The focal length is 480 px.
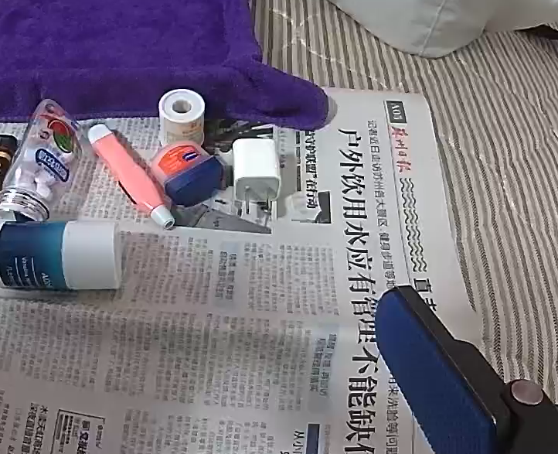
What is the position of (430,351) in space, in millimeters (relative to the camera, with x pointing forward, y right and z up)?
(93, 32, -26)

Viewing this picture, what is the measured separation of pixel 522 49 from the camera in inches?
16.50

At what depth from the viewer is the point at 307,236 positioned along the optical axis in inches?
10.93

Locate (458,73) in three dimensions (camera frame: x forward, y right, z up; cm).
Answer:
(38.1, 16.3, 12.6)

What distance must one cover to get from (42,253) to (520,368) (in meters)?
0.273

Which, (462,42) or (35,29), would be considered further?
(462,42)

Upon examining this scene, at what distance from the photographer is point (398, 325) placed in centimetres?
10.8

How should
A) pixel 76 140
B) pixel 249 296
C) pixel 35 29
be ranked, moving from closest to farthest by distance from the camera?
pixel 249 296, pixel 76 140, pixel 35 29

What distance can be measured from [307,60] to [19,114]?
0.224m

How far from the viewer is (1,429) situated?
0.616ft

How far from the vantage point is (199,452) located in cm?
20.5

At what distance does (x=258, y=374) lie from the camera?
0.226 metres

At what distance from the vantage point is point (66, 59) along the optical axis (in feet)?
1.057

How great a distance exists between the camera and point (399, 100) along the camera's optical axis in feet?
1.077

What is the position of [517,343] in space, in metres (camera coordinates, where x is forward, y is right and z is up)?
(0.258, 0.147, -0.074)

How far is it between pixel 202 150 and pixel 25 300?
13.4cm

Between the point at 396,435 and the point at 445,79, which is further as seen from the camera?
the point at 445,79

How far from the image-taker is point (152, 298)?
23.7cm

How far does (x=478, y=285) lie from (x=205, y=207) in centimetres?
17.4

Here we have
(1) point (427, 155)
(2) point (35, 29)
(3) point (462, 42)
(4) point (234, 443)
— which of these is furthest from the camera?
(3) point (462, 42)

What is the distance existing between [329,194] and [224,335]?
0.116m

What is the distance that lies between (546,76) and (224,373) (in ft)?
1.326
